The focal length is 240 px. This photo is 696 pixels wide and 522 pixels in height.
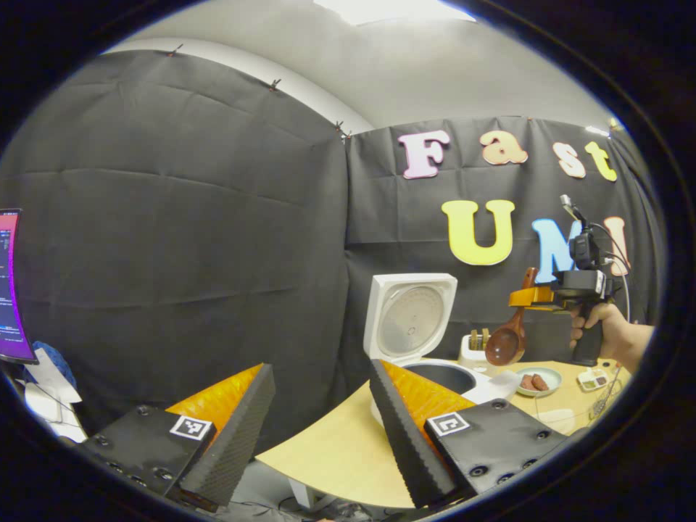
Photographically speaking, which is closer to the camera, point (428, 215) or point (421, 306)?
point (421, 306)

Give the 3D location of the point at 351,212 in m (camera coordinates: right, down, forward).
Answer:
(0.029, -0.341, 1.398)

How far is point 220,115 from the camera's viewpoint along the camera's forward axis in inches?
24.77

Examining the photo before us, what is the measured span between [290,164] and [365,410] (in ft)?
3.875

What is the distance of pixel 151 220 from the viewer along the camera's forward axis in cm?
46.6

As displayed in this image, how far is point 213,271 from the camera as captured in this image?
0.670 metres

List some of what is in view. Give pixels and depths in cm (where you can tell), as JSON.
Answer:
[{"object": "rice cooker", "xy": [409, 319], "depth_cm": 59.6}, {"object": "table", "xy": [344, 453]}]

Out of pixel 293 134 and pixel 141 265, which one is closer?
pixel 141 265

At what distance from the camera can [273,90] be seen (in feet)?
2.933

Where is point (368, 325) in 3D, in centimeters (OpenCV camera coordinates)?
(5.7, 18.7, 57.8)

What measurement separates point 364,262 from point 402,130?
3.344ft

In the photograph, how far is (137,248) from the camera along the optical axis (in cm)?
43.1

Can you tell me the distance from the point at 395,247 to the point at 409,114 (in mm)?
2692

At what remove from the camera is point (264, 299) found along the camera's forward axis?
874 mm

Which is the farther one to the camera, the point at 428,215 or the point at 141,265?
the point at 428,215

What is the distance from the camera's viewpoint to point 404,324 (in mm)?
594

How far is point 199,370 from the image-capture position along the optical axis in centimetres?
58.7

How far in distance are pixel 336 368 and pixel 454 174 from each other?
1.416 m
